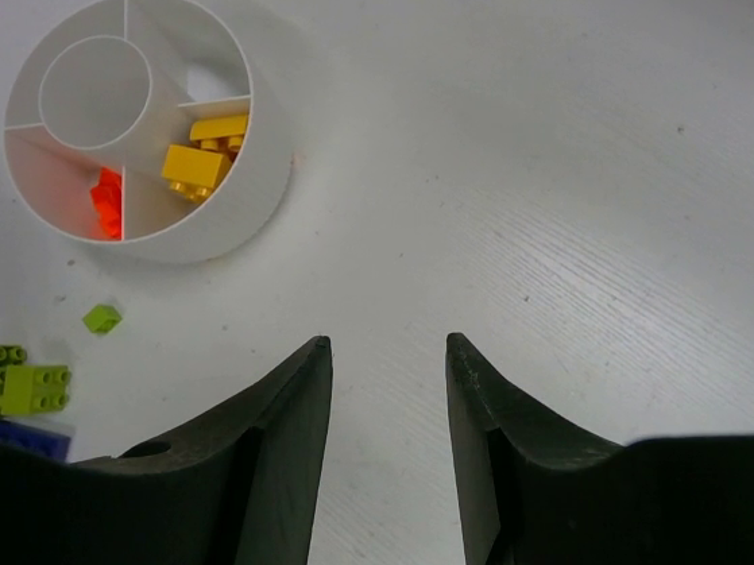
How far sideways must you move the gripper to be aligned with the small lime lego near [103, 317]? left 7.7 inches
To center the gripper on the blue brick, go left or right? left
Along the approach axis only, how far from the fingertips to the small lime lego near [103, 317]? 4.9 inches
